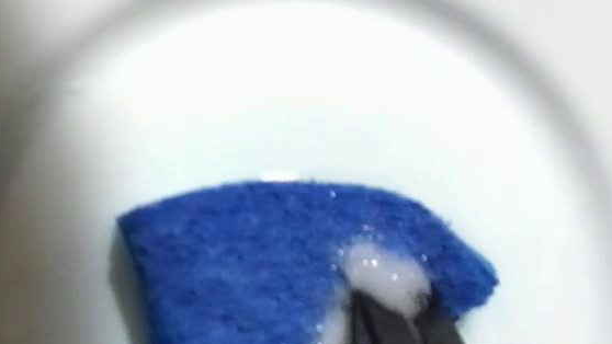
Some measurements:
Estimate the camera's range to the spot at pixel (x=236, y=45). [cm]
Around 17.3 centimeters
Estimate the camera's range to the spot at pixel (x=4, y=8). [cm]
Around 16.1 centimeters
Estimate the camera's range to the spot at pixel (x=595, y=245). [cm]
Around 19.0 centimeters
